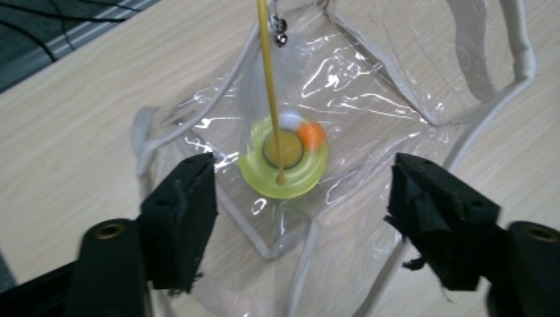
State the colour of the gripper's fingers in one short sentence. The gripper's fingers are black.
From the camera's viewpoint, is the spot @ x=472, y=50 closer in than point x=222, y=161? yes
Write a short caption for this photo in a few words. Clear bag between two gripper fingers
If I'm looking through this camera, how far away is point x=120, y=180, in meters? Tell me briefly. Roughly 0.311m from the viewpoint.
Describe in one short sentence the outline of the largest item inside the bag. It has a round outline.
